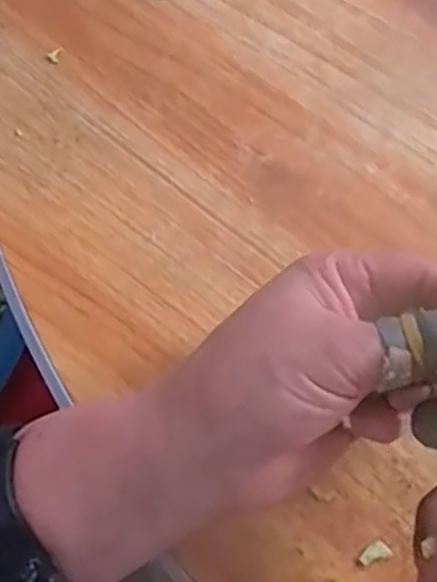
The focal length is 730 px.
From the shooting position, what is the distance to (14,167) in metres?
0.370

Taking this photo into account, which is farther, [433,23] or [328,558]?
[433,23]

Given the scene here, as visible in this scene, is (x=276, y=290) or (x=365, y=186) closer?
(x=276, y=290)

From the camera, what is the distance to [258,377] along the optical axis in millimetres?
240

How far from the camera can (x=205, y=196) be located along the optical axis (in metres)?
0.360

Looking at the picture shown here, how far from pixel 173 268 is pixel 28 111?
121mm

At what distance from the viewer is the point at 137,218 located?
1.172ft

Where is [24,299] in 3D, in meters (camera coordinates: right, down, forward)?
(-0.091, 0.004, 0.348)

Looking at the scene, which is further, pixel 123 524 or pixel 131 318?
pixel 131 318

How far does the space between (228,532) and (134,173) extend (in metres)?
0.175

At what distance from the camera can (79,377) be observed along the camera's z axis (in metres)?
0.332

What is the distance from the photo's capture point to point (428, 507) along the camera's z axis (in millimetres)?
250

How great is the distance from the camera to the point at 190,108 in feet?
1.248

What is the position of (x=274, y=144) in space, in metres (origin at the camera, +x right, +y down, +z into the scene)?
(0.029, -0.075, 0.368)

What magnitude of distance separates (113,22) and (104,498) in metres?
0.266

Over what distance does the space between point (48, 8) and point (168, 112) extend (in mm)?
105

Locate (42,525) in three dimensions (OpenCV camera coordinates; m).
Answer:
(-0.061, 0.080, 0.265)

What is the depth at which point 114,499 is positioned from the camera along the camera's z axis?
0.261 m

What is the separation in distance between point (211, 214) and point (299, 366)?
135mm

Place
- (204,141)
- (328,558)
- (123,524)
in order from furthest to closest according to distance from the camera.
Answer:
(204,141)
(328,558)
(123,524)

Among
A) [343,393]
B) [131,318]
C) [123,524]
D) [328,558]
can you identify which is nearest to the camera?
[343,393]

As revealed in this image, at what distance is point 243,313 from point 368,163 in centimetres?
13.9

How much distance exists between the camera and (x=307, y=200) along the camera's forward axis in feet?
1.161
